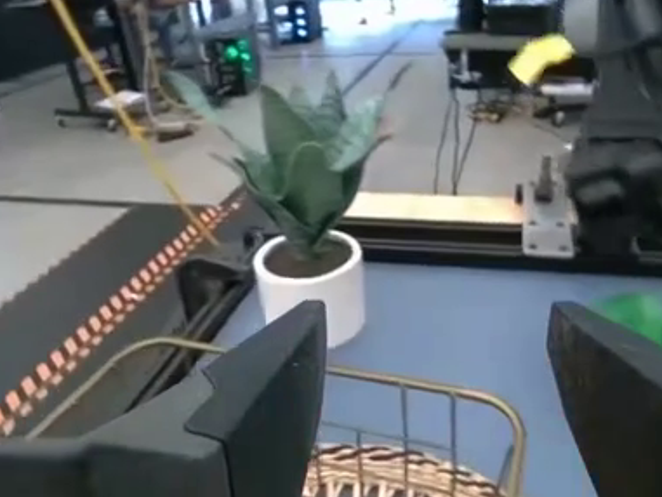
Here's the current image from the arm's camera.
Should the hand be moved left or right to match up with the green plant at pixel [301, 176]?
left

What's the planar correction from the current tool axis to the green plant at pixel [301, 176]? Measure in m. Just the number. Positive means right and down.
[-0.070, 0.046]

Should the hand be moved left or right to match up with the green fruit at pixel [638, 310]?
right

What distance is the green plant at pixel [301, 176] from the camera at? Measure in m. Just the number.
0.415

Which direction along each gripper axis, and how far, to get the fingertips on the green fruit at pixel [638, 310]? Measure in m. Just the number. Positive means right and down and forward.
[0.182, 0.141, 0.280]

